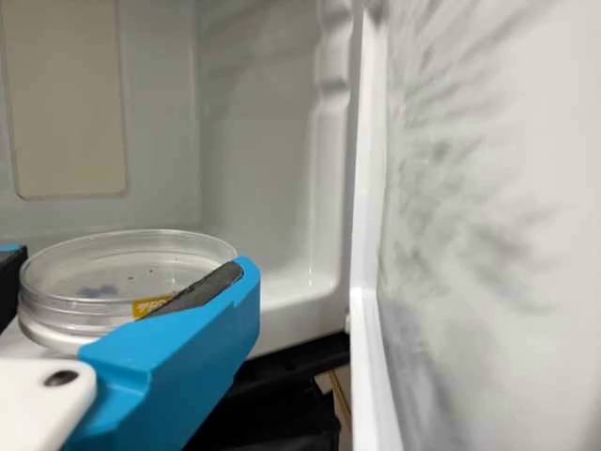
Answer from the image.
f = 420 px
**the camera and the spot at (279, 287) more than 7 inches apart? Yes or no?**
yes

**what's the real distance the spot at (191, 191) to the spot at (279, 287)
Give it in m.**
Roughly 0.249 metres in a straight line.

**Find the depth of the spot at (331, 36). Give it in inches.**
Somewhere near 11.1 inches.

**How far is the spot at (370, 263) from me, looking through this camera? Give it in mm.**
The spot at (370, 263) sits about 266 millimetres away.

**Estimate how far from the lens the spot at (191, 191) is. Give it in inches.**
The camera is 20.1 inches from the spot at (191, 191).

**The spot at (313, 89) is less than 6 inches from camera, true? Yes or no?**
no

